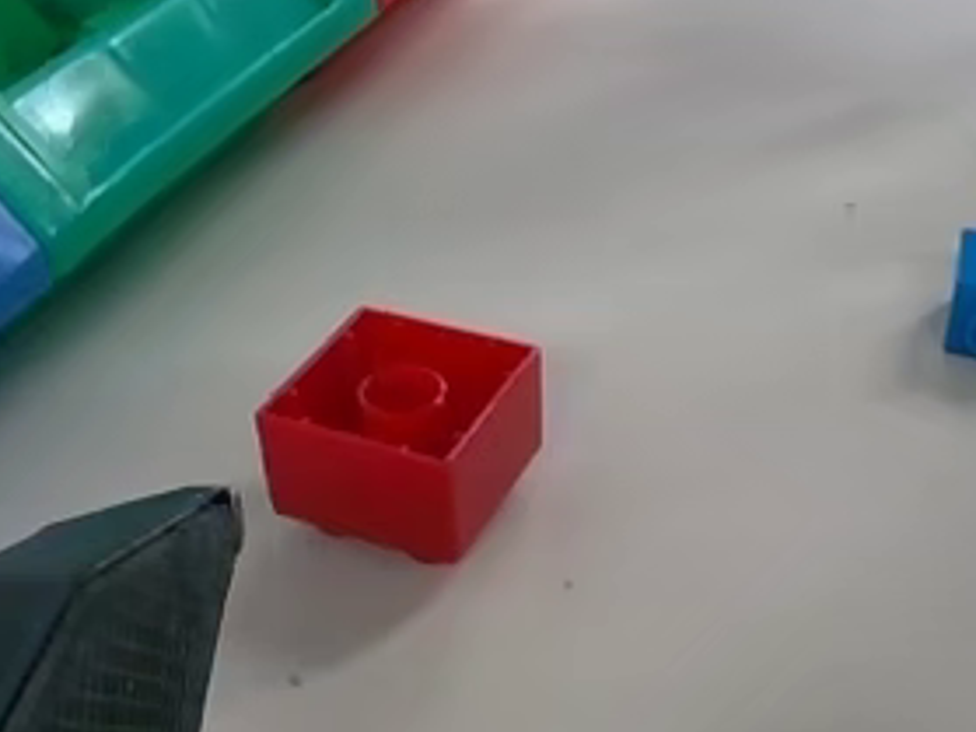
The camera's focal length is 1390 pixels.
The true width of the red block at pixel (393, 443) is 3.7 cm.
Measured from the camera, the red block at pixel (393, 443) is 19.6 cm away.
